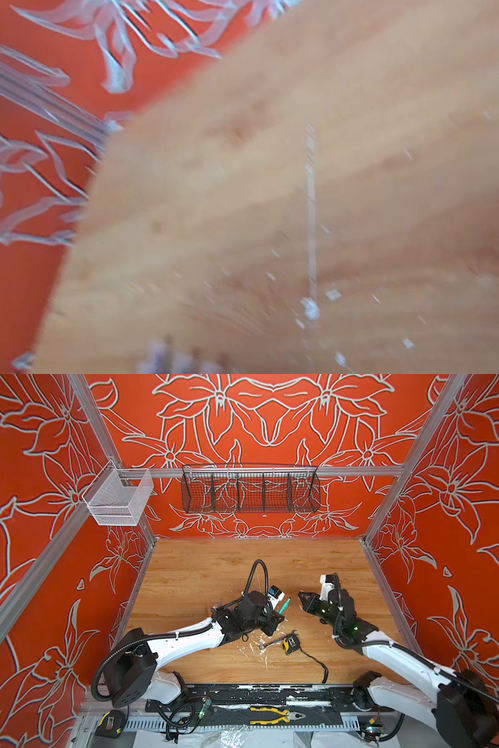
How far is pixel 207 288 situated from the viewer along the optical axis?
1.367 feet

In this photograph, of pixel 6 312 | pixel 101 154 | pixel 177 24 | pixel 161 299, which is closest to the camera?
pixel 161 299

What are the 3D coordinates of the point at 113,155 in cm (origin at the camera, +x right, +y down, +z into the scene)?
(-23.7, -5.1, 80.2)

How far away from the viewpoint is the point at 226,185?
0.467 meters

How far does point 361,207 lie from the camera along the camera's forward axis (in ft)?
1.008

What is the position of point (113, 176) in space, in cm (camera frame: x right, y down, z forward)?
(-22.1, -1.4, 74.9)

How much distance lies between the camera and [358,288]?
28.0cm

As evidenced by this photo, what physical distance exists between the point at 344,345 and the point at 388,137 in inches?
5.89

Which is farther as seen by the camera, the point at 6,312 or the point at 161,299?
the point at 6,312

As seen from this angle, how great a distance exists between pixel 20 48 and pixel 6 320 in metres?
0.411

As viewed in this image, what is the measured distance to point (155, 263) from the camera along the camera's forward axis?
516mm

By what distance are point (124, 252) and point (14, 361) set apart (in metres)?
0.299

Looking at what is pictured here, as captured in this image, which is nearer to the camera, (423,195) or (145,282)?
(423,195)

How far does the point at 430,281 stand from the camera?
0.793ft

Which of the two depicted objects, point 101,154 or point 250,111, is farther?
point 101,154

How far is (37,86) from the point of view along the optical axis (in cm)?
83.1

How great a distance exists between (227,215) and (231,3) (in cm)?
29.9

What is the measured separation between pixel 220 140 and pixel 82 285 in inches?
12.29

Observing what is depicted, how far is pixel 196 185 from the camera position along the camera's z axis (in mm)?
520

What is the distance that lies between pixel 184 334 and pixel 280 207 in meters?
0.151

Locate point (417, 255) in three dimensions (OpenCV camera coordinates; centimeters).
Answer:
(10.9, 4.2, 25.6)

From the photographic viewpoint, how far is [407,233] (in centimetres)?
26.8

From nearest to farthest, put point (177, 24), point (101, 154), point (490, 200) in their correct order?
point (490, 200) → point (177, 24) → point (101, 154)
